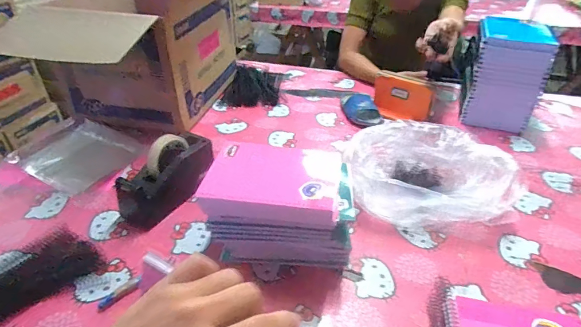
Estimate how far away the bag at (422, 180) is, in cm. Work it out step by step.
Edge pixels: (349, 173), (521, 173)
Real size ≈ 33.4 cm
Size in pixels = 521 − 349 = 172 px
Focal length ≈ 370 px
Distance from the camera = focal length × real size / size in pixels = 370 × 33.4 / 172 = 71.8 cm
